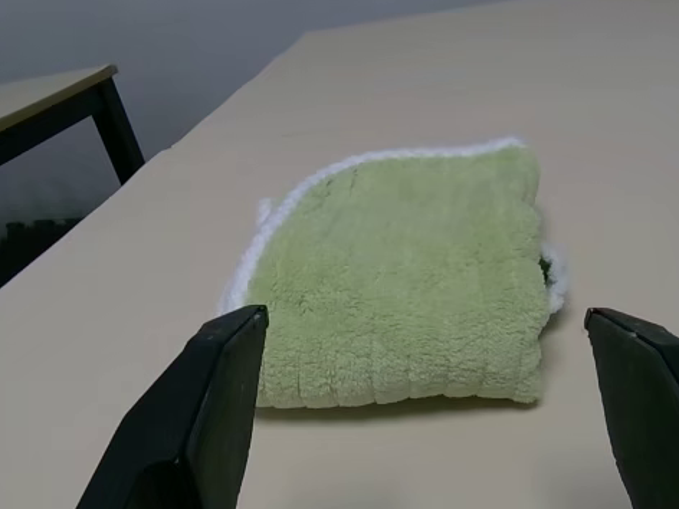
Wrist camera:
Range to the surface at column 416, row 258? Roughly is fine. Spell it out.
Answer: eight inches
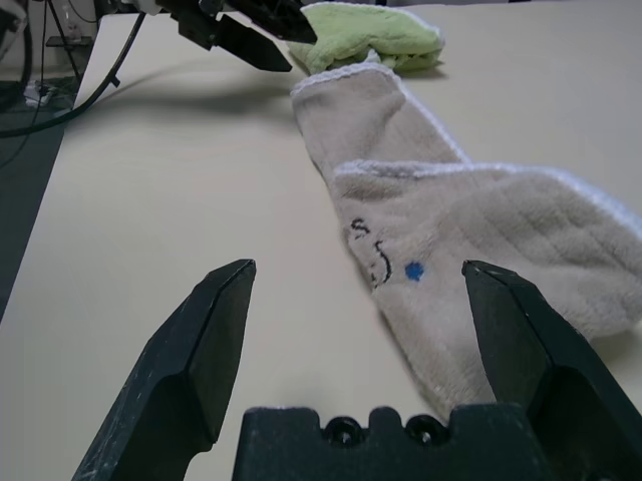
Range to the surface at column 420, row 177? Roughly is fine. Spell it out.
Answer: ten inches
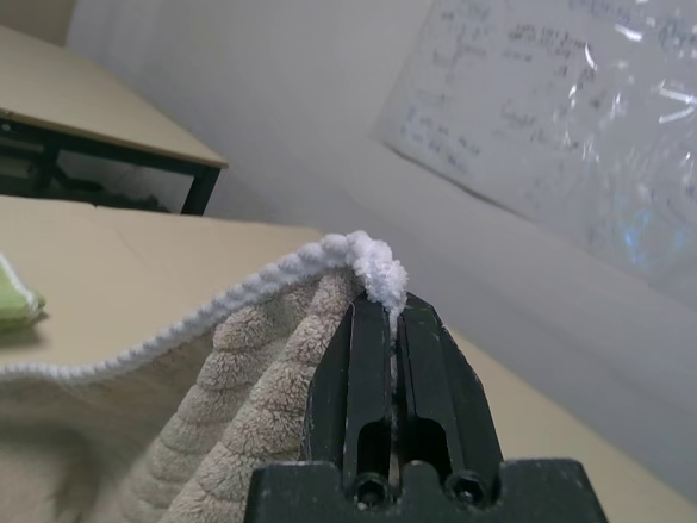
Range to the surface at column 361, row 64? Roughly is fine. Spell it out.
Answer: sixty-seven inches
